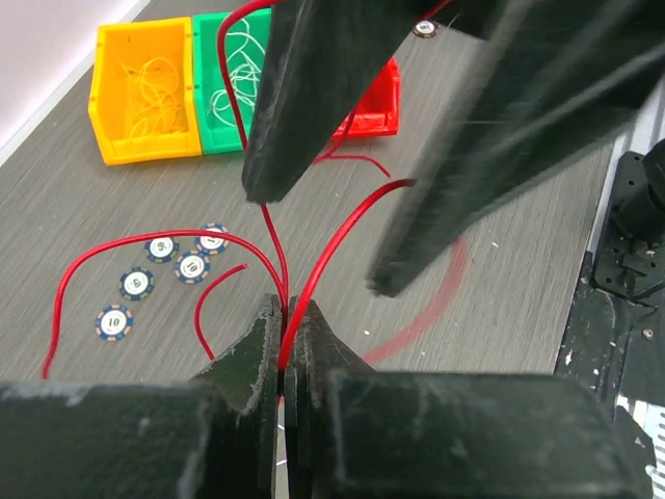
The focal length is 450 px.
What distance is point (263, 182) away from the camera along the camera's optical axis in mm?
114

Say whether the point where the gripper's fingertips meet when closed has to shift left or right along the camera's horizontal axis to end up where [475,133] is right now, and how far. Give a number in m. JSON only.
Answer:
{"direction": "right", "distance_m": 0.040}

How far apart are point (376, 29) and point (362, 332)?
1.298ft

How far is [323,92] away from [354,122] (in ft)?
1.486

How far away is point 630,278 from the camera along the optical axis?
1.704 feet

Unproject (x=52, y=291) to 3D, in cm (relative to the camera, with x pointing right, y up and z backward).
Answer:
(-31.8, -4.8, -48.4)

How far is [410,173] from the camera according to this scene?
571mm

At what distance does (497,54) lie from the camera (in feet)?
0.255

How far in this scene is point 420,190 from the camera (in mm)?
90

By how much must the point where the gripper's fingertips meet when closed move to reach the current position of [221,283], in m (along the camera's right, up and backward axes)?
(-0.111, -0.019, -0.352)

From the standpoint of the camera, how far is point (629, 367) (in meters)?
0.483

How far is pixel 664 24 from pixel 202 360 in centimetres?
45.3

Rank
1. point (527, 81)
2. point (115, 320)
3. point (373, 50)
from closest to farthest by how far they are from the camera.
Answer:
1. point (527, 81)
2. point (373, 50)
3. point (115, 320)

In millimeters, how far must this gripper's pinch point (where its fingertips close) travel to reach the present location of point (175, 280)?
387

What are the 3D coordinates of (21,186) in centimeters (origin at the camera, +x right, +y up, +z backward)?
(-39.5, 8.0, -53.8)

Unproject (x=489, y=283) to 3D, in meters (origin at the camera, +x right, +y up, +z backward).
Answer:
(0.175, -0.038, -0.518)

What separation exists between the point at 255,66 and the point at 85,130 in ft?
0.799

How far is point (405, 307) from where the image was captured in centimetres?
50.1

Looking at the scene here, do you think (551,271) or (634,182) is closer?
(551,271)

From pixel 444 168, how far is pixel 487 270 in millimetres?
466

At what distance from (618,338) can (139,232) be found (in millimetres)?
547

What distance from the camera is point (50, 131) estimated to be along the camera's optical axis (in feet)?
1.887

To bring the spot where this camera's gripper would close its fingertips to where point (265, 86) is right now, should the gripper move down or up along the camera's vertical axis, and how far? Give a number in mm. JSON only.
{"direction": "up", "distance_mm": 57}

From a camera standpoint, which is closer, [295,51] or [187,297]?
[295,51]

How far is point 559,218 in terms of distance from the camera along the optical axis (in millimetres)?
557

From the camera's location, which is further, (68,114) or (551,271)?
(68,114)

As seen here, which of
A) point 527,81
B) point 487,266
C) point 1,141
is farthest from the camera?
point 1,141
